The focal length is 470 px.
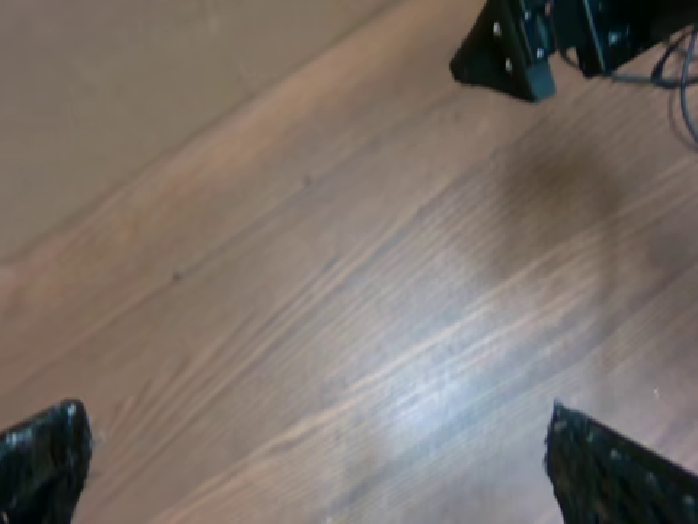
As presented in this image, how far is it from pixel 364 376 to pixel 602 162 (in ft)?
1.028

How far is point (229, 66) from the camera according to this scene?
55.6 cm

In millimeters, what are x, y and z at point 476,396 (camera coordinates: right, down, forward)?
(110, 117, 415)

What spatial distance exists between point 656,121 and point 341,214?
32.7 centimetres

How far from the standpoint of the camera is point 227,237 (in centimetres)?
52.9

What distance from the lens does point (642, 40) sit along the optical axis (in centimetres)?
25.8

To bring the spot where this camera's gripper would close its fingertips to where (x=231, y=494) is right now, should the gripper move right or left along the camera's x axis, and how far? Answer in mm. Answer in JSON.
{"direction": "left", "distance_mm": 101}

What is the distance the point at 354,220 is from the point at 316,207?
0.153ft

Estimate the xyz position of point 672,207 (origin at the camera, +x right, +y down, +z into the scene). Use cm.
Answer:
(29.6, -5.0, 44.5)

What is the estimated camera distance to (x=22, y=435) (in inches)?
2.92

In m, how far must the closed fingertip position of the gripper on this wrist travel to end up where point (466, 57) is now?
0.284

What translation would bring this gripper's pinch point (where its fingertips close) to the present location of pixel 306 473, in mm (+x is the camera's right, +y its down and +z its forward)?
(-33, 154, 322)

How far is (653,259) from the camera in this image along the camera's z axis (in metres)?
0.430

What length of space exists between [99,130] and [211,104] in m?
0.135

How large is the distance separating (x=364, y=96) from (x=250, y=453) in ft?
1.353

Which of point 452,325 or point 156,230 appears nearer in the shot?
point 452,325

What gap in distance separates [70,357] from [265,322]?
231 millimetres

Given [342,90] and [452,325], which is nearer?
[452,325]

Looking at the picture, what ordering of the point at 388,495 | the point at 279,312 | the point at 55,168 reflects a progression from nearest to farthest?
the point at 388,495, the point at 279,312, the point at 55,168

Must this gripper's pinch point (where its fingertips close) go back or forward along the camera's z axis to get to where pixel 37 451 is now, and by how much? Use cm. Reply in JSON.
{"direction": "back", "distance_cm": 2.0}

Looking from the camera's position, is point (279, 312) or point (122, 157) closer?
point (279, 312)

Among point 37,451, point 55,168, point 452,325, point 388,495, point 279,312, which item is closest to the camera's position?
point 37,451

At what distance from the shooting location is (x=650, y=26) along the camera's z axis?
252 mm

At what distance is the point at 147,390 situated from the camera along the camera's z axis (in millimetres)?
477

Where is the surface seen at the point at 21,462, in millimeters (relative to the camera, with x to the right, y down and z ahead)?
(-52, 32, 71)

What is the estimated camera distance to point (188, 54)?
51.5 centimetres

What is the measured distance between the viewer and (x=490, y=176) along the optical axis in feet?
1.618
